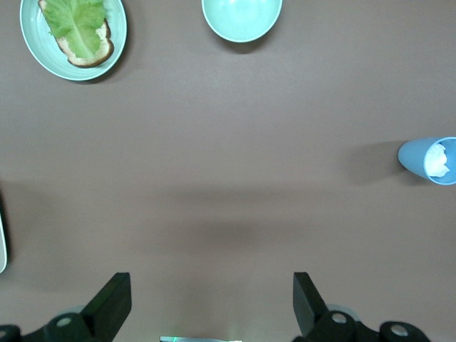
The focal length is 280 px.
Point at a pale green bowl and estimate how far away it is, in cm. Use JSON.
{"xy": [238, 21], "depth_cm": 50.2}
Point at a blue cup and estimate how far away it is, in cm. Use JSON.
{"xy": [412, 152], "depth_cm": 48.9}
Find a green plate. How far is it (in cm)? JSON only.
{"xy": [41, 44], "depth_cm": 52.5}
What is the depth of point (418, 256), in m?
0.583
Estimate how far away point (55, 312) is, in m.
0.657
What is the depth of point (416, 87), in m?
0.519
